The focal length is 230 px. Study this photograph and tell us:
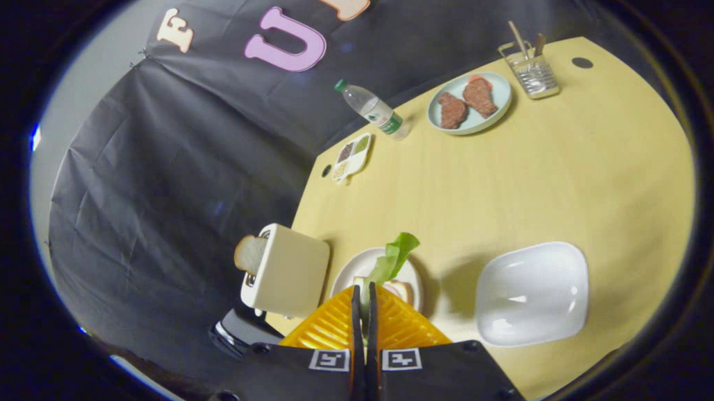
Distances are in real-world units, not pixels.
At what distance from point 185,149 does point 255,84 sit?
470 millimetres

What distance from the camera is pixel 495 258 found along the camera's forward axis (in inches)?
9.96

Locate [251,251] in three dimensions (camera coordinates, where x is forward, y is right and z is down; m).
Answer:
(0.427, -0.221, 0.120)

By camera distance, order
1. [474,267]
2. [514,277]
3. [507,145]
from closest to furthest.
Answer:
1. [514,277]
2. [474,267]
3. [507,145]

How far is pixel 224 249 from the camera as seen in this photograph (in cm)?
89.6

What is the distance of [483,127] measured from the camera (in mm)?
367

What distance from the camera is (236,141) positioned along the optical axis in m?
0.960

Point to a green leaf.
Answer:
[395, 255]

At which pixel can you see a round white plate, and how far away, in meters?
(346, 273), 0.433 meters

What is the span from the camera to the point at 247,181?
99.2 centimetres

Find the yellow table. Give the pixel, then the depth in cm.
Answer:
[509, 184], 29.3 cm

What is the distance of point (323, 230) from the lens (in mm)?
641

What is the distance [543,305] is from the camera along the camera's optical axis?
16.6 cm

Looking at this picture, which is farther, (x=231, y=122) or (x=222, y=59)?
(x=231, y=122)

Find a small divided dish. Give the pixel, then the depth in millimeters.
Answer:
(352,156), 703 millimeters

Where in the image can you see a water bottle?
[373,110]

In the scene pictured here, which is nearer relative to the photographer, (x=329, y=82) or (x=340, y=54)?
(x=340, y=54)

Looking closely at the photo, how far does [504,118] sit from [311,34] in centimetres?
68.9

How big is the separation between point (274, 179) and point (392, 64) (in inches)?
31.18

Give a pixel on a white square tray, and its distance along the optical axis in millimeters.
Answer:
[532, 293], 185 millimeters

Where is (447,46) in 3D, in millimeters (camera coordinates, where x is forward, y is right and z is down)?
(509, 274, -558)

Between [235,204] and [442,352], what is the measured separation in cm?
107.6

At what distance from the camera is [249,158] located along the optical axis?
0.999 metres
